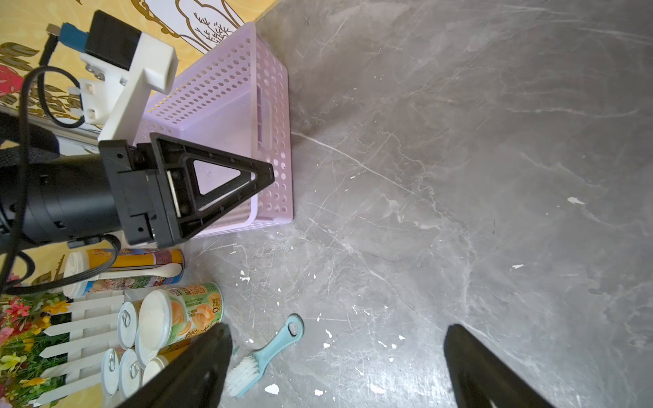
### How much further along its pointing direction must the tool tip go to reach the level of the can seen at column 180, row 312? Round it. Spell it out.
Seventeen centimetres

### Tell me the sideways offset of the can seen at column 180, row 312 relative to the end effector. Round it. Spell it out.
Twenty-two centimetres to the left

